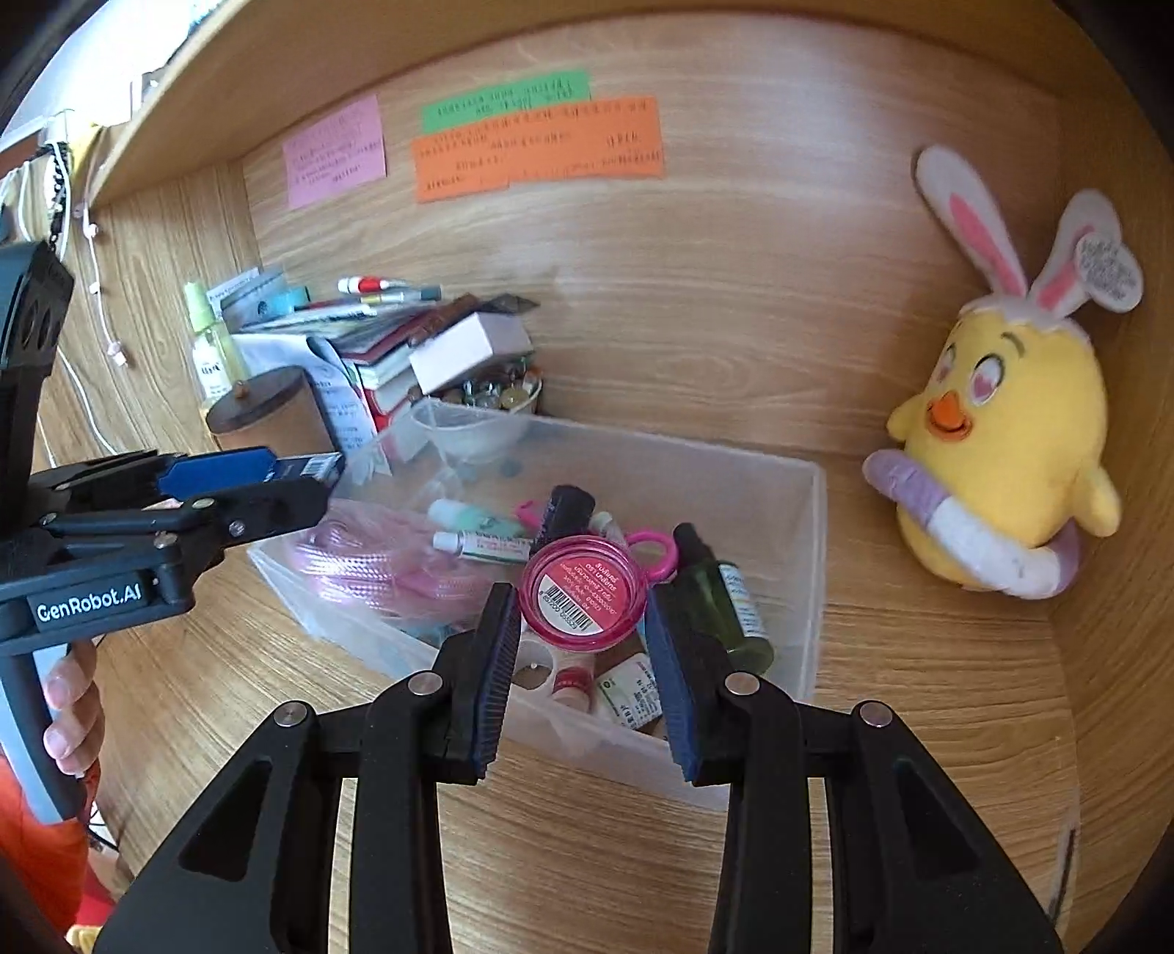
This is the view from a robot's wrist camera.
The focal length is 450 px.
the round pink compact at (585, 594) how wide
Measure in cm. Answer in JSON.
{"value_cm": 3.3}
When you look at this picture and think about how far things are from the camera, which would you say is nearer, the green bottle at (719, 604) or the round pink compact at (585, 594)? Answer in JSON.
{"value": "round pink compact"}
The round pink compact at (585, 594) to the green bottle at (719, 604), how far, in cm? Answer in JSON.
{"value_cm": 9.1}
